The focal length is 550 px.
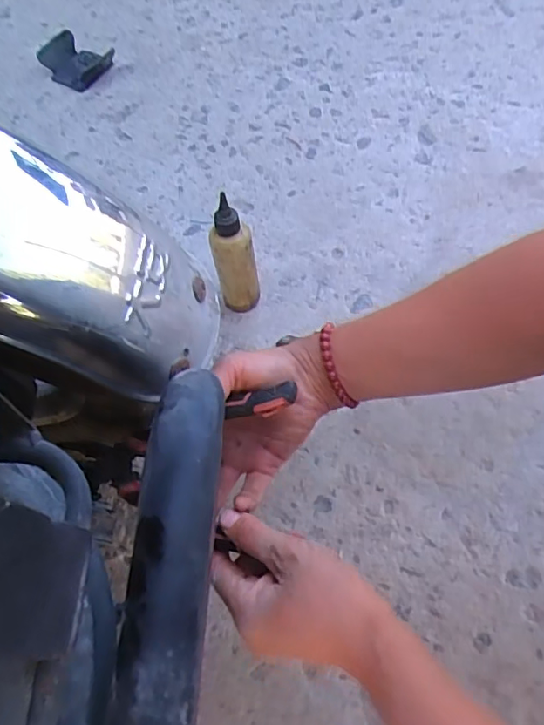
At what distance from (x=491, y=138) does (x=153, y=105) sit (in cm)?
42.2

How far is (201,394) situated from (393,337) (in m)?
0.185

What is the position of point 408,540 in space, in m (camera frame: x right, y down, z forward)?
(0.116, 0.151, 0.471)

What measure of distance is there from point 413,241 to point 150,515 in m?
0.491

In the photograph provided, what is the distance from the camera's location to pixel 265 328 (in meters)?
0.567

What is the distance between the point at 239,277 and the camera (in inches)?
20.61

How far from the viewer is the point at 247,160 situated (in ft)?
2.188

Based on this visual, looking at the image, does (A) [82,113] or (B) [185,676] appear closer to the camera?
(B) [185,676]

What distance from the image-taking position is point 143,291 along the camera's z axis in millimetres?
284

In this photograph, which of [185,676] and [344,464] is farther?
[344,464]

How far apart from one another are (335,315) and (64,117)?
1.466ft

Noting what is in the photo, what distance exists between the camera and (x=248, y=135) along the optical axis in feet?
2.255

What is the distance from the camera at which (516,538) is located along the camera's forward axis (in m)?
0.466

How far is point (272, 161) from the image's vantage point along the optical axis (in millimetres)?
666

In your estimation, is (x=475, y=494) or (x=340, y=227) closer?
(x=475, y=494)

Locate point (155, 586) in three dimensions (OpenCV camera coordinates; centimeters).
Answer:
(-3.9, 7.5, 18.5)

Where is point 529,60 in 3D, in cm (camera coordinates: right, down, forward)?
(32.9, -38.6, 70.9)

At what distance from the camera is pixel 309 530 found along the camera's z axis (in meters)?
0.480

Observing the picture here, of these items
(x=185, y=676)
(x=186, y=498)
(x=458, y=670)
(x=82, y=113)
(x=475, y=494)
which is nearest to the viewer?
(x=185, y=676)

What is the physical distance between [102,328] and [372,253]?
0.401 metres

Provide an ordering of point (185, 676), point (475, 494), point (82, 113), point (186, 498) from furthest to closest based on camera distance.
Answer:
point (82, 113)
point (475, 494)
point (186, 498)
point (185, 676)

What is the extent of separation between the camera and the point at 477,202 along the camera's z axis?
0.621 metres
